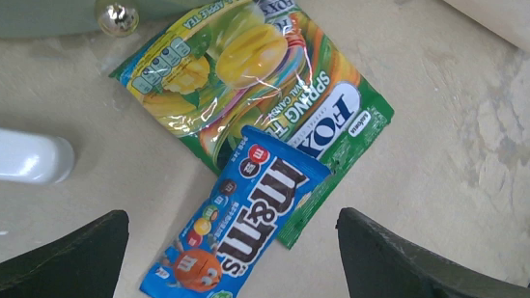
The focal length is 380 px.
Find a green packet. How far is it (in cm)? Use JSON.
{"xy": [244, 59], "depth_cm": 23.9}
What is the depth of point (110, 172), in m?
0.249
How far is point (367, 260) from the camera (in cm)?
11.2
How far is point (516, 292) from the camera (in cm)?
6.5
